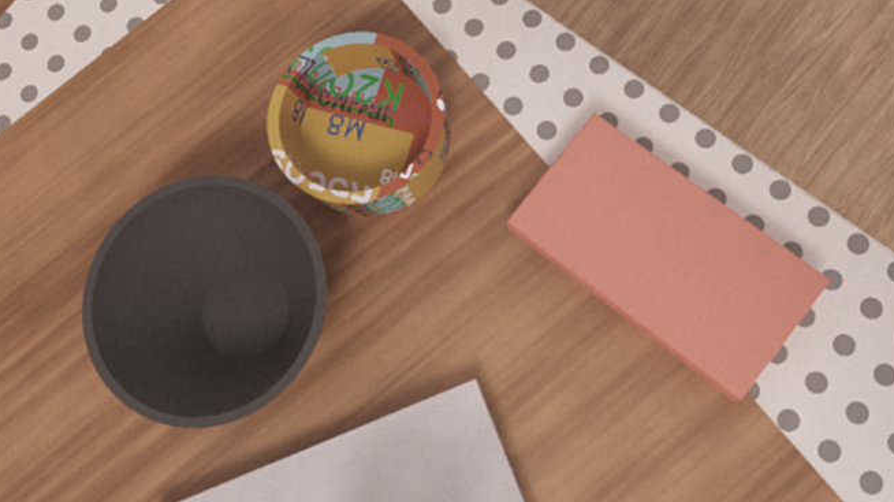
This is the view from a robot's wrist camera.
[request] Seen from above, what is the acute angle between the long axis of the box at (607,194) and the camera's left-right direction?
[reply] approx. 39 degrees
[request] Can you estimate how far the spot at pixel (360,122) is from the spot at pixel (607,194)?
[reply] approx. 4.4 inches
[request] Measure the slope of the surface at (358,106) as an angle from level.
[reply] approx. 0 degrees
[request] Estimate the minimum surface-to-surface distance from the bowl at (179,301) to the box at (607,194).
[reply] approx. 3.0 inches
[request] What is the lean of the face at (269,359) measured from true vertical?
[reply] approx. 37 degrees
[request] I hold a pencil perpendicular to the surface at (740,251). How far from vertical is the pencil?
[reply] approx. 0 degrees
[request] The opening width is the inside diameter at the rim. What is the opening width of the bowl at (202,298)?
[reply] approx. 3.5 inches
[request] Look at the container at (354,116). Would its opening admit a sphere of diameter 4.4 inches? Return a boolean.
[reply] false
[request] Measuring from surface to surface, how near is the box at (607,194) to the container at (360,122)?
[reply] approx. 1.5 inches
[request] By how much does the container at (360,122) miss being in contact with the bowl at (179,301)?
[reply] approx. 0.5 inches
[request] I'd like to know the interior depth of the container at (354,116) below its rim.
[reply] approx. 0.9 inches
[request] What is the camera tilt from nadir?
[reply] approx. 14 degrees
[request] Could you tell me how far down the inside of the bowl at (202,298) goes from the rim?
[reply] approx. 1.7 inches
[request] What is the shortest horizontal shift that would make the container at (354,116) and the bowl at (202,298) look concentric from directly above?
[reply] approx. 3.6 inches
